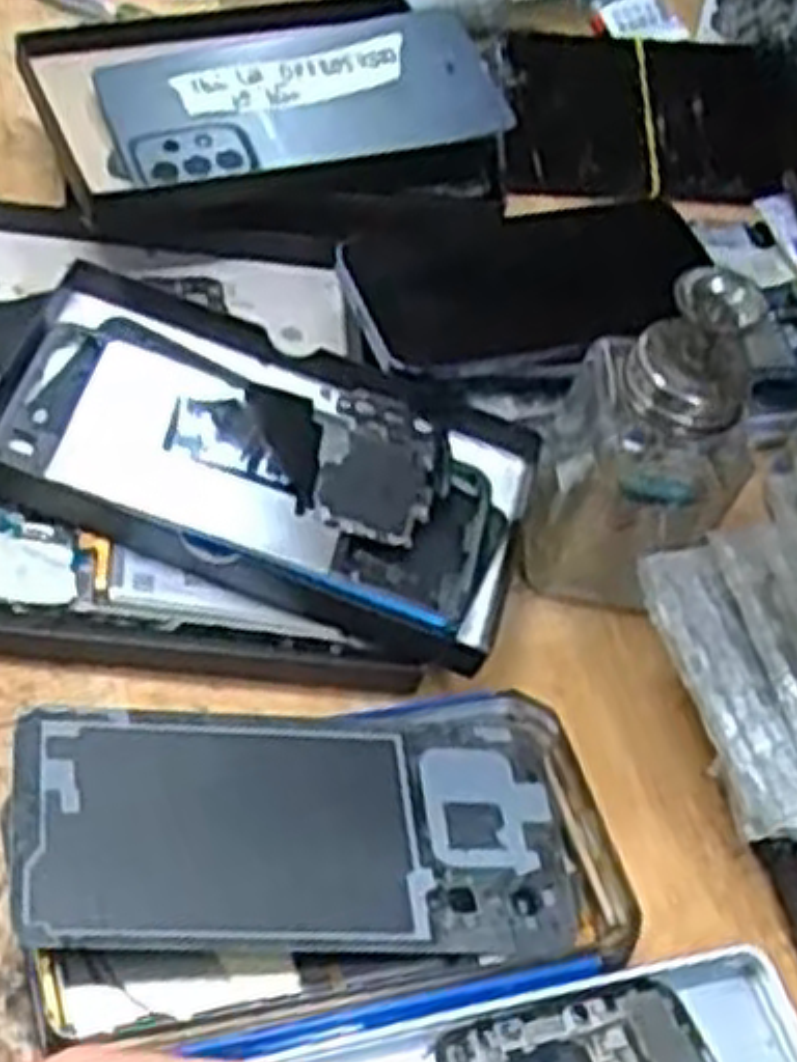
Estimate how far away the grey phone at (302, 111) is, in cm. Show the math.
Edges: (106, 132), (493, 72)
Actual size across the line of sight ≈ 16.1 cm
Size in the image = √((493 - 106)² + (132 - 72)²) = 392 px
Focal length ≈ 1450 px
Depth = focal length × actual size / size in the image = 1450 × 16.1 / 392 = 59.6 cm
